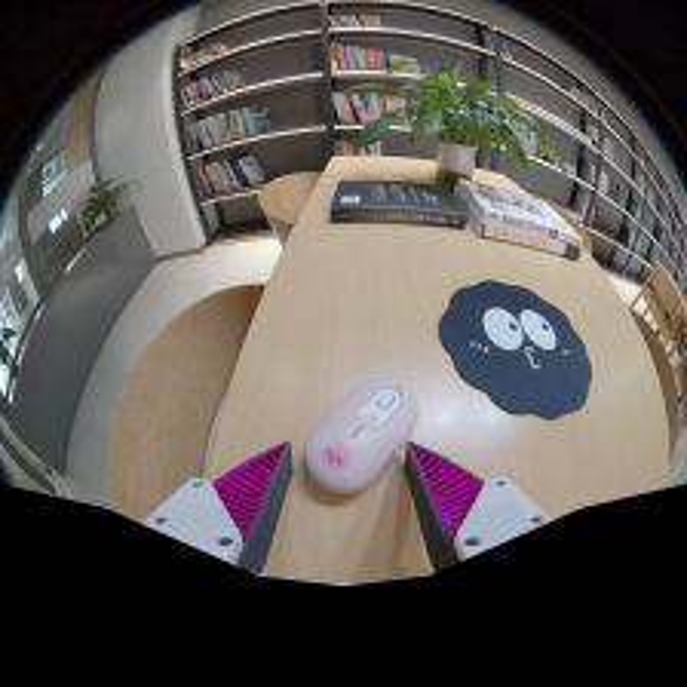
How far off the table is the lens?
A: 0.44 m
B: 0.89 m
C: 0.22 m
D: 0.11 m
C
